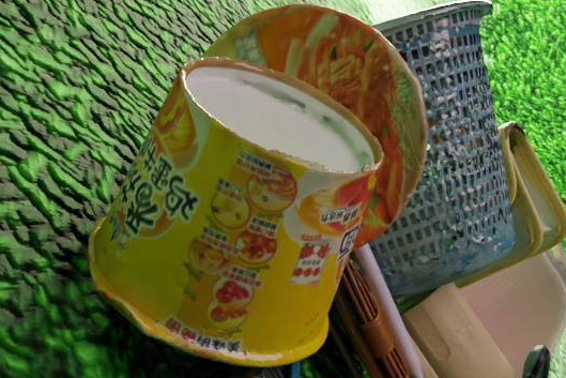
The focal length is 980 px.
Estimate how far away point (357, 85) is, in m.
0.57
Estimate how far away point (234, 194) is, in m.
0.45
